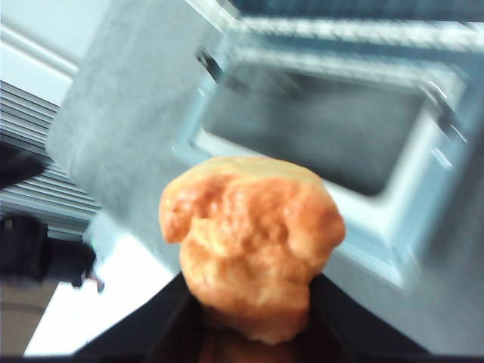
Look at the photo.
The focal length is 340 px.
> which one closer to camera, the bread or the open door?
The bread
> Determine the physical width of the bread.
Approximately 1.8 inches
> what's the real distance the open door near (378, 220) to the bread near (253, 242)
Approximately 8.8 inches
